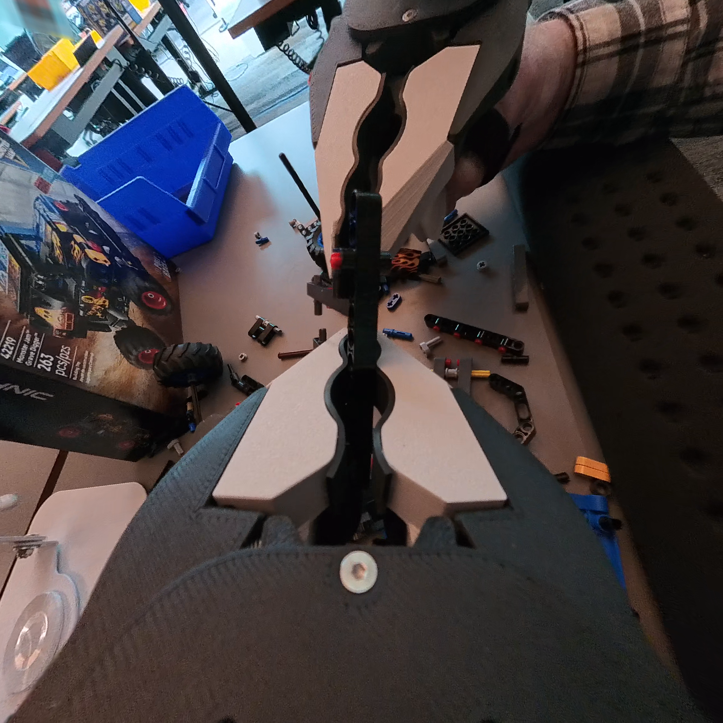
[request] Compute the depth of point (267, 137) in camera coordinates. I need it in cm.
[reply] approx. 49.3 centimeters
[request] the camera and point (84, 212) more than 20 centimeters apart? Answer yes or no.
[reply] yes
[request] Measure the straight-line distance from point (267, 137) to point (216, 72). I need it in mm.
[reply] approx. 1005 millimeters
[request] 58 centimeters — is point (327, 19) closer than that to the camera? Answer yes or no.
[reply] no
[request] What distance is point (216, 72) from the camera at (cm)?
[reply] approx. 111.2 centimeters
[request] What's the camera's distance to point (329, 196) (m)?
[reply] approx. 0.127 meters
